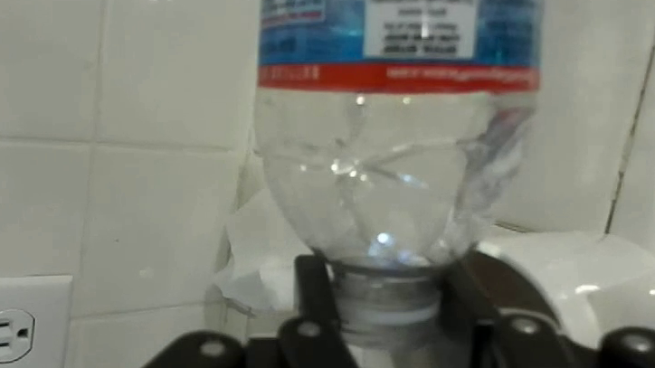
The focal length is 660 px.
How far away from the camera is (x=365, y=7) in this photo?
0.436ft

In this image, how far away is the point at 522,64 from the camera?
14.1 cm

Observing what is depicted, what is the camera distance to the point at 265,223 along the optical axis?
0.400 meters

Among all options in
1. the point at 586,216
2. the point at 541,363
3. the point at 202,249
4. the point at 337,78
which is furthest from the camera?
the point at 202,249

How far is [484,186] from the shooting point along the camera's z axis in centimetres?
14.9

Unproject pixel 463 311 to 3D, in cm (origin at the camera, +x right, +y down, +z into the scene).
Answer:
(2.9, 2.7, 14.3)

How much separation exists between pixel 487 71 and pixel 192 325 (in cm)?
34.6

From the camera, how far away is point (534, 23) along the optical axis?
5.59 inches

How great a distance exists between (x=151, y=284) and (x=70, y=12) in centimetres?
17.1

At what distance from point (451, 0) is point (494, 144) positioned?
0.103 feet

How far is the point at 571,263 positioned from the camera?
0.215 m

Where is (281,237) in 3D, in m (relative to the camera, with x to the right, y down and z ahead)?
(-0.027, 0.031, 0.387)

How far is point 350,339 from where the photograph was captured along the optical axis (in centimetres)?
15.8

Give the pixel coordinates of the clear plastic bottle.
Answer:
(395, 148)

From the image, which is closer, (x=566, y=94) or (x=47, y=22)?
(x=566, y=94)

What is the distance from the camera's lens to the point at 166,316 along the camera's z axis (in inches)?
16.63

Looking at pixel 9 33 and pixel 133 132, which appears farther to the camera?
pixel 133 132

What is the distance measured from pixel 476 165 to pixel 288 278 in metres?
0.232
